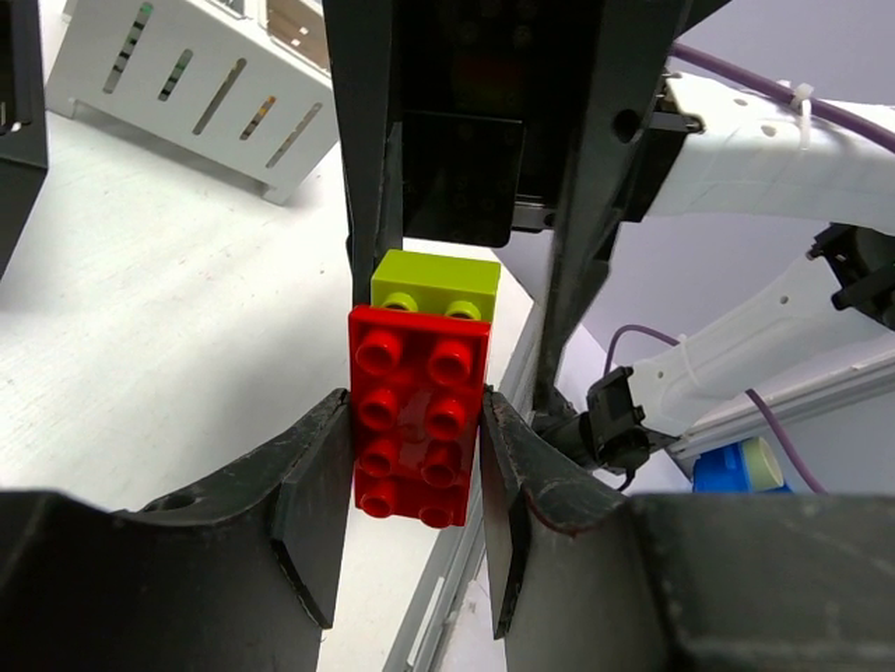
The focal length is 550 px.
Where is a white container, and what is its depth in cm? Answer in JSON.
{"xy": [211, 84], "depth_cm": 38.7}
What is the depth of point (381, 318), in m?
0.123
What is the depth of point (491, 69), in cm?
16.5
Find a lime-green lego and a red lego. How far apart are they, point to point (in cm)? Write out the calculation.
Lime-green lego: pixel (437, 287), depth ≈ 13.3 cm
Red lego: pixel (421, 436), depth ≈ 13.7 cm
Gap across the image ≈ 3.7 cm
Depth gap = 13.7 - 13.3 = 0.4 cm
Straight-line distance = √(gap across the image² + depth gap²) = √(3.7² + 0.4²) = 3.7 cm
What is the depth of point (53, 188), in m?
0.360
